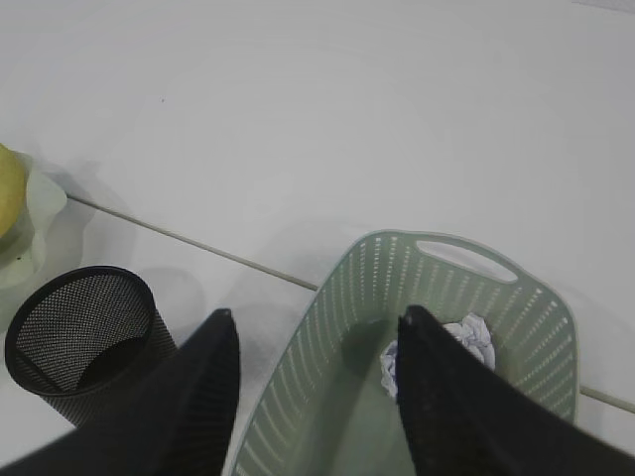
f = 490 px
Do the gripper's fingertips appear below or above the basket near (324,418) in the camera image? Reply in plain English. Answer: In the camera image, the gripper's fingertips are above the basket near (324,418).
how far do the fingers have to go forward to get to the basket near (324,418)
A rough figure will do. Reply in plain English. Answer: Along the tool axis, the basket near (324,418) sits beyond the tool tip by 15 centimetres.
